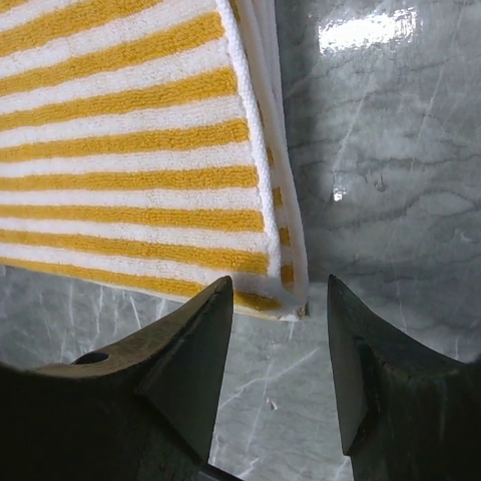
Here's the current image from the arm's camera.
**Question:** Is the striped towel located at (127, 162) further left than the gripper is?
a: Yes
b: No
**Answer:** a: Yes

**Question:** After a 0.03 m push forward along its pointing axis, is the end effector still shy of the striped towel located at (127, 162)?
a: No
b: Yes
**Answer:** b: Yes

